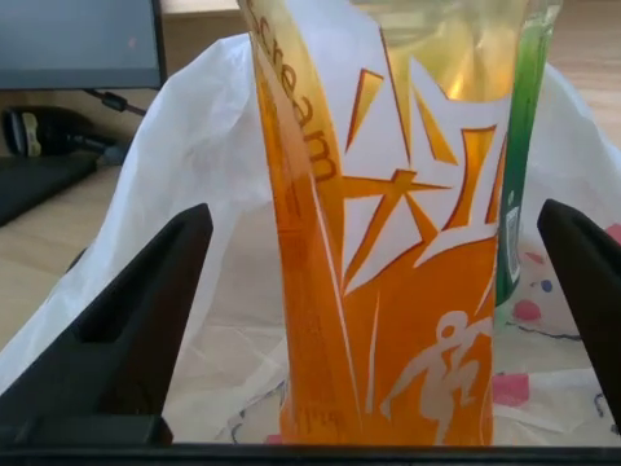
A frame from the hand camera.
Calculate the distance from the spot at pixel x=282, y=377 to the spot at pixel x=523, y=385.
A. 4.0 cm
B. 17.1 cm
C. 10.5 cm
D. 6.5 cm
C
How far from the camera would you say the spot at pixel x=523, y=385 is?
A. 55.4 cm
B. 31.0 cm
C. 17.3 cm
C
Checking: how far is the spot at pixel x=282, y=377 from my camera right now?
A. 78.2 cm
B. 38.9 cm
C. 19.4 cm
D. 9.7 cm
C
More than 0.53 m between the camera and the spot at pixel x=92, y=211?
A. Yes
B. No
B
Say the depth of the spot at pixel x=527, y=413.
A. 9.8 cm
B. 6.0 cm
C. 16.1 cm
C
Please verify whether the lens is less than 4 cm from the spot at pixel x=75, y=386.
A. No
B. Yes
A
